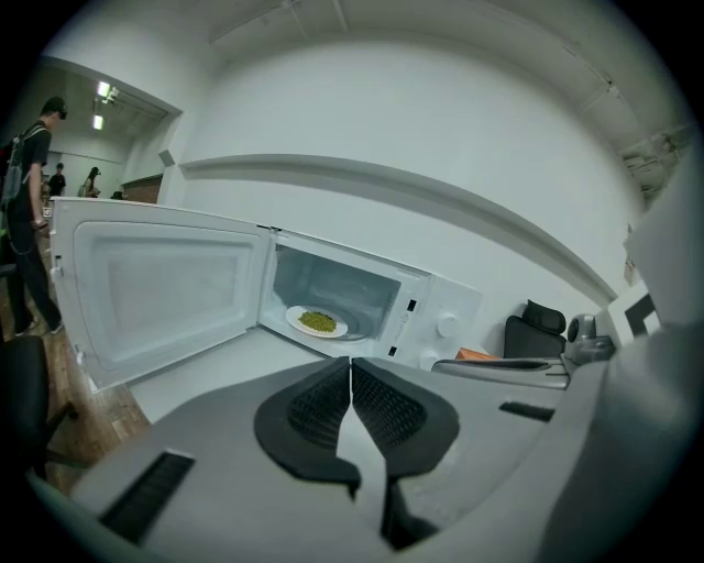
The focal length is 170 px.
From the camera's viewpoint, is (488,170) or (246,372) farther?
(488,170)

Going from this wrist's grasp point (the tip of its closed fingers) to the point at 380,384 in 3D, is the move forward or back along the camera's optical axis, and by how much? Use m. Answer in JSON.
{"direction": "back", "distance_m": 0.031}

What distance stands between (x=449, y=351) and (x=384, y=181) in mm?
985

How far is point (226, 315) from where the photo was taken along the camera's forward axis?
28.6 centimetres

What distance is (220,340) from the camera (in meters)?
0.28

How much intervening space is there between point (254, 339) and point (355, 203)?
2.995 ft

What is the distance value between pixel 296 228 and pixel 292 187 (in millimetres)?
302

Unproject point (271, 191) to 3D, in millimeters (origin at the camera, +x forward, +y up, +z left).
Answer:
(1079, 655, 594)

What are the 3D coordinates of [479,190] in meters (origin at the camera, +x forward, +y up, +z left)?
(0.691, 0.474, -0.677)

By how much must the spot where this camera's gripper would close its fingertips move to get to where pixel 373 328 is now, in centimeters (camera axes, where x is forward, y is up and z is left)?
(37.1, -9.1, -5.8)

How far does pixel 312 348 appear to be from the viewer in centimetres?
35.7

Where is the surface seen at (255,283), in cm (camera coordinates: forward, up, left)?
(33.4, -0.7, 20.8)

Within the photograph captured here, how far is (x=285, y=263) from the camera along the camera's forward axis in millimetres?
441

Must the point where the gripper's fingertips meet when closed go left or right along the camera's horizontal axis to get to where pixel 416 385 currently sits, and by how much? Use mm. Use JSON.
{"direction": "right", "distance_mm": 24}

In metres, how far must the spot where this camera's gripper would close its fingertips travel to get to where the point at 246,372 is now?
0.27

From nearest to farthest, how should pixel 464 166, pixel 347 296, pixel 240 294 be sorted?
pixel 240 294
pixel 347 296
pixel 464 166

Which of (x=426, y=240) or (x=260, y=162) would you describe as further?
(x=260, y=162)

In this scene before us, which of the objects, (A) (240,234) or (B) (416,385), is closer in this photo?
(B) (416,385)

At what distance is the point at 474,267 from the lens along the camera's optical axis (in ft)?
2.88

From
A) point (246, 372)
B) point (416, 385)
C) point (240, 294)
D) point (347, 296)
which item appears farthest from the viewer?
point (347, 296)

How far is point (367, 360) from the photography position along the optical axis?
102 mm

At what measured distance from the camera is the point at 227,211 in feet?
3.90

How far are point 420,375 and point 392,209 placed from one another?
1.00 metres

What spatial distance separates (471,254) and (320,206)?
992 millimetres

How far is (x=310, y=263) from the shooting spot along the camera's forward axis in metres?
0.58

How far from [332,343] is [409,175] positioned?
0.90 meters

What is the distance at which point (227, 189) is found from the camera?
116.9 centimetres
